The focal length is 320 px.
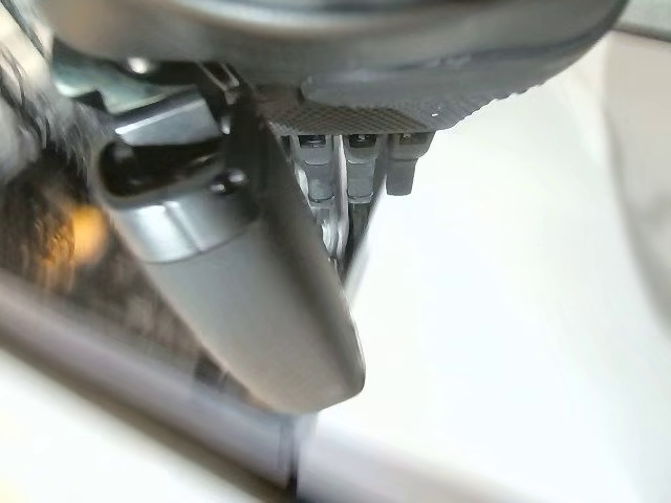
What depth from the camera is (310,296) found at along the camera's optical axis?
0.222ft

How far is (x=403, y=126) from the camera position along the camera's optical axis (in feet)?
0.259

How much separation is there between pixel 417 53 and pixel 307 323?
0.173ft

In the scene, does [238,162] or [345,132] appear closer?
[238,162]

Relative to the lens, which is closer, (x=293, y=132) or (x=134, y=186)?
(x=134, y=186)

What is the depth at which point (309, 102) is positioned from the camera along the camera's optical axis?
0.207ft

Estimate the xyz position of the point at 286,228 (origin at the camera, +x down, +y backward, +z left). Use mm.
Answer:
(-6, -59, 9)

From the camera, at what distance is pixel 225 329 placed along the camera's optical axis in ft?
0.207

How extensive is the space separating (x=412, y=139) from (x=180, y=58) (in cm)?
8.7

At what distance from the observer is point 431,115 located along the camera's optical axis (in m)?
0.072

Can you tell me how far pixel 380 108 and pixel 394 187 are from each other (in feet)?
0.273

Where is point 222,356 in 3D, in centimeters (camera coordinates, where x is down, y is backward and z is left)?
(2.1, -6.9, 2.5)

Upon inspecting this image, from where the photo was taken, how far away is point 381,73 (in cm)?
5.1

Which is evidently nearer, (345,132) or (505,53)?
(505,53)

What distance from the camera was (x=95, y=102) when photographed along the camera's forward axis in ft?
0.160

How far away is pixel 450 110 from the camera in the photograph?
0.069m

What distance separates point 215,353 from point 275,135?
0.155 feet

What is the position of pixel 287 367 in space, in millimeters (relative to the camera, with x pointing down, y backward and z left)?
(24, -73, 11)

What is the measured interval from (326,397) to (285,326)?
0.030 metres

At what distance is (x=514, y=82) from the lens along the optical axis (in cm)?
5.4

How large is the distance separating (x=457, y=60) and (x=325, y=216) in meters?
0.107
